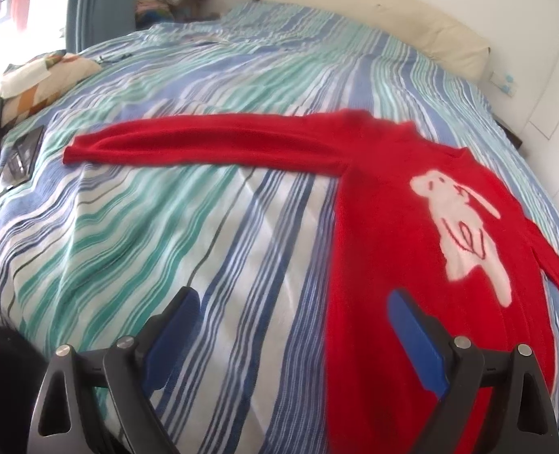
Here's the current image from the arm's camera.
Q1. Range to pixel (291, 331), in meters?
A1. 0.147 meters

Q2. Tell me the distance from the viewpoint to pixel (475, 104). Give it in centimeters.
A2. 90.2 centimeters

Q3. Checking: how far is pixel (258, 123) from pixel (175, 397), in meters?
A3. 0.286 meters

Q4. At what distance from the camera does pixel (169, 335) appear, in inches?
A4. 3.0 inches

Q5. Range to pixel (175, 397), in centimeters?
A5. 10.0 centimeters

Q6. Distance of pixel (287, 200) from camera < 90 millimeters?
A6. No

